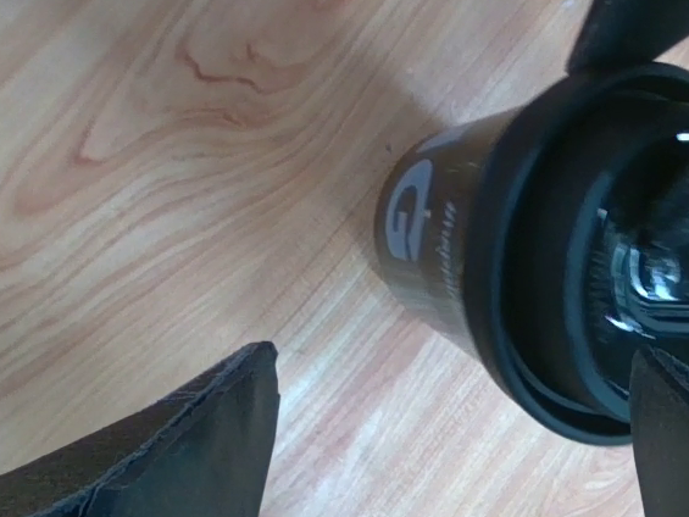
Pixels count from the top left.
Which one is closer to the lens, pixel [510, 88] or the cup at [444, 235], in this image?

the cup at [444, 235]

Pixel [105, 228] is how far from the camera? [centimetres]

about 23.4 cm

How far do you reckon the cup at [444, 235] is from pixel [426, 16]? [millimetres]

about 103 mm

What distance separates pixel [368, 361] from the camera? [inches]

about 10.2 in

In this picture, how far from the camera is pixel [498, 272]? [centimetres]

about 15.6 cm

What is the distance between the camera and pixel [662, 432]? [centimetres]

about 11.8 cm

